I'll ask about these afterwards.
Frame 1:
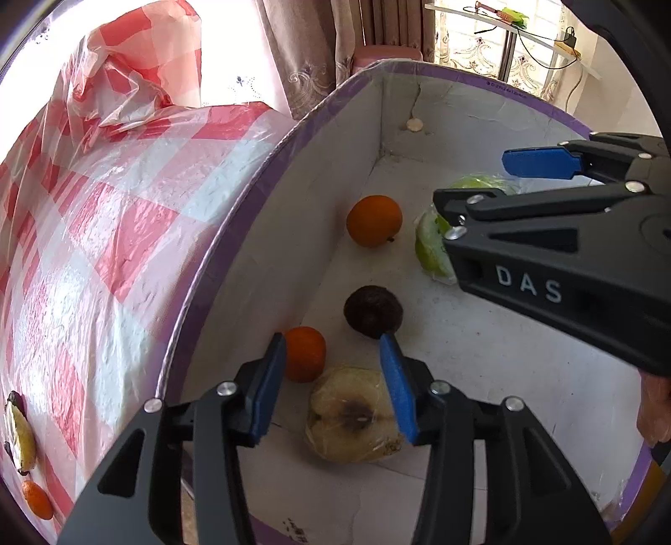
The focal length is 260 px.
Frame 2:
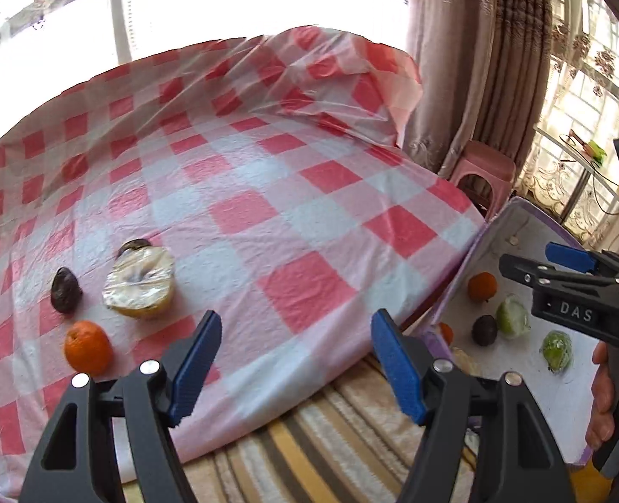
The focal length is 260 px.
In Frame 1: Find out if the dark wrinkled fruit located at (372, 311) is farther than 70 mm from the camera yes
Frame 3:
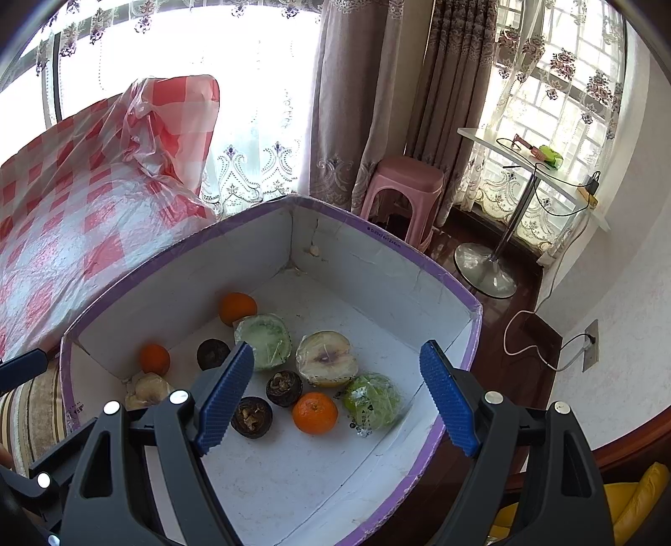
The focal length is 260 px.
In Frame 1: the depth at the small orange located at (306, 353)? It's roughly 151 mm from the lens.
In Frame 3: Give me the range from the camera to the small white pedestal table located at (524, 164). The camera is 648 mm from the small white pedestal table located at (524, 164).
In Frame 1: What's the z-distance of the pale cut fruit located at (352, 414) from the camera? Roughly 132 mm.
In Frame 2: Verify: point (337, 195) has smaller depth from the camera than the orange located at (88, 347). no
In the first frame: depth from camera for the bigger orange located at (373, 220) Approximately 186 mm.
